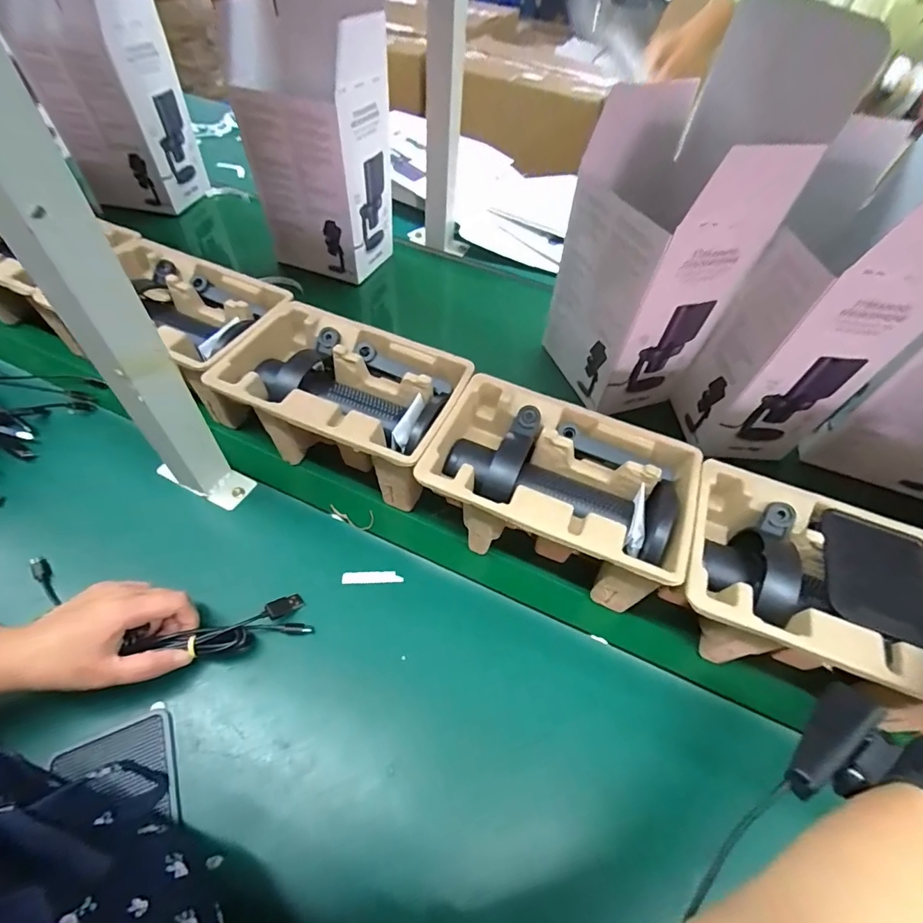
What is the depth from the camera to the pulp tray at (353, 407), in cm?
50.2
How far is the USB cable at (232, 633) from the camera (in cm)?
38.7
